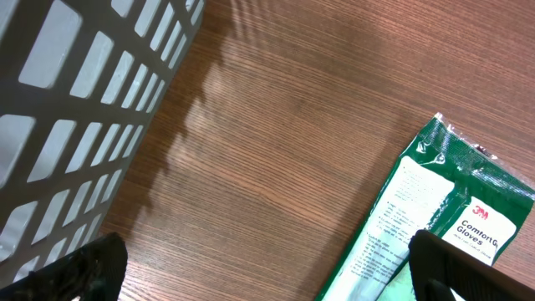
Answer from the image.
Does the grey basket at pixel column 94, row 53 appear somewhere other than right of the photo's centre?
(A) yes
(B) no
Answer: A
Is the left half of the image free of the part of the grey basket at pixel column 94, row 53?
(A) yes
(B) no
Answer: B
